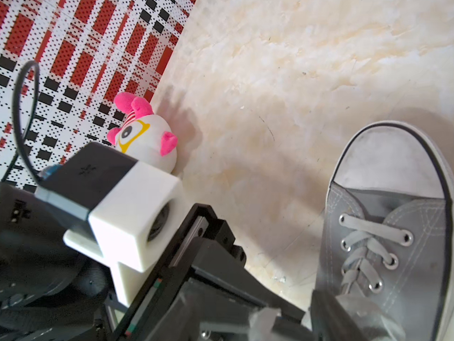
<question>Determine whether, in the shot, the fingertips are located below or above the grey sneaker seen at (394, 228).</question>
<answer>The fingertips appear below the grey sneaker seen at (394, 228) in the shot.</answer>
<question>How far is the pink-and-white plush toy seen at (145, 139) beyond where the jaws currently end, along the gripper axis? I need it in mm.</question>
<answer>The approach depth from the fingertips to the pink-and-white plush toy seen at (145, 139) is about 286 millimetres.</answer>
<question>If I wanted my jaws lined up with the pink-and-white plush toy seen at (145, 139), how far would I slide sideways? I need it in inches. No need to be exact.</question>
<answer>To be in line with the pink-and-white plush toy seen at (145, 139), the fingertips should slide 7 inches to the left.</answer>
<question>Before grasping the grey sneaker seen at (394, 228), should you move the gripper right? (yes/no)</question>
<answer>Yes.</answer>
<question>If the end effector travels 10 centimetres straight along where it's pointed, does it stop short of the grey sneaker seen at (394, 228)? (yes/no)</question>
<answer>No.</answer>
